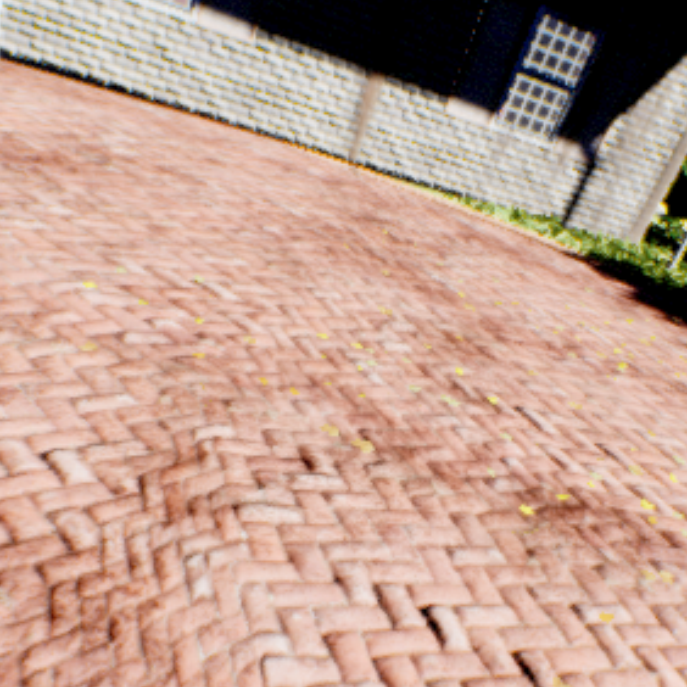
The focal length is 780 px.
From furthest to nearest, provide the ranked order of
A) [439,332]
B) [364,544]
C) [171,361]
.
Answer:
1. [439,332]
2. [171,361]
3. [364,544]

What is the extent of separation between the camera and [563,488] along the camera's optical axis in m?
4.77

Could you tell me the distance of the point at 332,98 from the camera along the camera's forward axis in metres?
10.4

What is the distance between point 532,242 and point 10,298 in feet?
22.7

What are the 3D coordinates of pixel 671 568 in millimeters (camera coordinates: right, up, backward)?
(1901, -1312, -4274)

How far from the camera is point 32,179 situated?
270 inches

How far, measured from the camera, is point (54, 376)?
4.41 metres

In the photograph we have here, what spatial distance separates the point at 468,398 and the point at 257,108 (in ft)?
20.2

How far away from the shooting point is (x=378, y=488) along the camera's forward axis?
4255 millimetres

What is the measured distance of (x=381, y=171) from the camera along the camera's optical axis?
11204 mm

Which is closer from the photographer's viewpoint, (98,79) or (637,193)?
(98,79)

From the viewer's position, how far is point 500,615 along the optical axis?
3547mm

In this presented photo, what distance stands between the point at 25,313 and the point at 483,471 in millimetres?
2954

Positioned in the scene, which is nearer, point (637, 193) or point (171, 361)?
point (171, 361)

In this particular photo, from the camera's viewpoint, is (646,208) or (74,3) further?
(646,208)

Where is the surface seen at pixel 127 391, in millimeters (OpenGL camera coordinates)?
(-1201, -294, -4485)

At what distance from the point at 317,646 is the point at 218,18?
8461 mm

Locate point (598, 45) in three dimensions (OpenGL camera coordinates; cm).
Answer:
(341, 389, -1062)

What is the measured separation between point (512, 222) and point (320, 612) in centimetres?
873

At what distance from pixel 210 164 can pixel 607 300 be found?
4664 mm

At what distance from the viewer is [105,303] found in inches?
209

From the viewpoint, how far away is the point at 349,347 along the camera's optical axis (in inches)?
228

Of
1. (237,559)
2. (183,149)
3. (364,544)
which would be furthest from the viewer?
(183,149)
